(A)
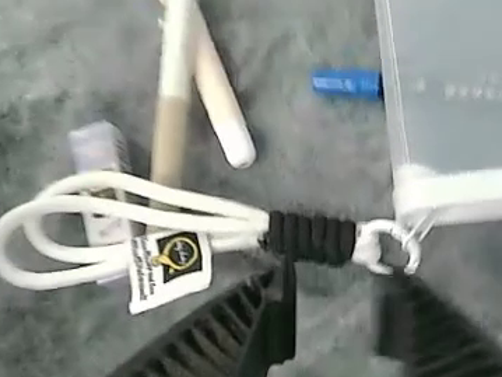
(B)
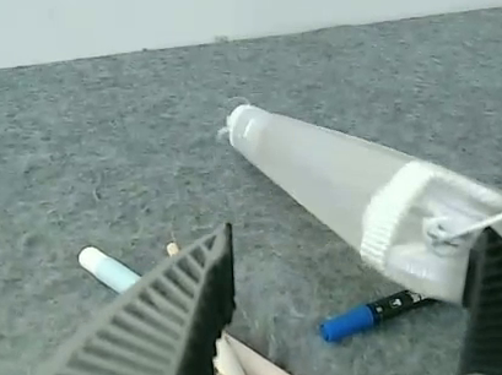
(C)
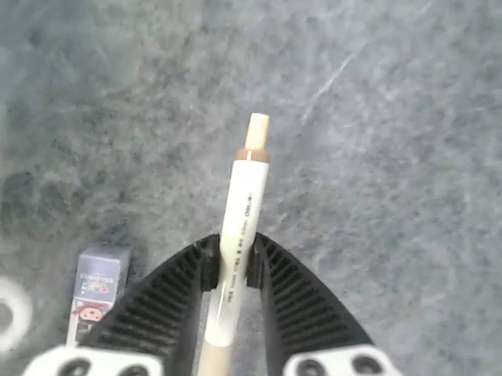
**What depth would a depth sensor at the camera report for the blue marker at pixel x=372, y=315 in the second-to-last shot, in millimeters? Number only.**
241

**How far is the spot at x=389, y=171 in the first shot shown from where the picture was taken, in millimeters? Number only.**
223

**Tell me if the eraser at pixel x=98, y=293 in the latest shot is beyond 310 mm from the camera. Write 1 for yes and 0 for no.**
0

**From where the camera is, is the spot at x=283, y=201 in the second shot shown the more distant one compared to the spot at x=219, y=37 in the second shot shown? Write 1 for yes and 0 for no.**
0

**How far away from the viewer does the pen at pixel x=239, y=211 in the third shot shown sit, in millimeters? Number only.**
121

